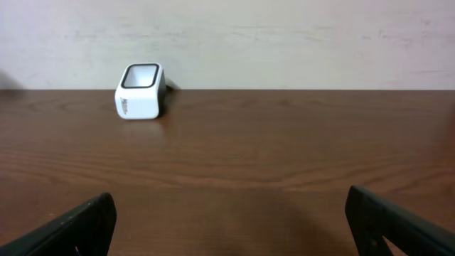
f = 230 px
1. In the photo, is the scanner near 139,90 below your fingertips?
no
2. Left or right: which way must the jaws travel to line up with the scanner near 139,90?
left
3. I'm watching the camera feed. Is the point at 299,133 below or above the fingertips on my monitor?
above
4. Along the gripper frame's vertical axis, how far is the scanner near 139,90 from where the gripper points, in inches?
down: 2.1
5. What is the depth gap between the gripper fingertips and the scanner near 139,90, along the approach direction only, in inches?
14.7
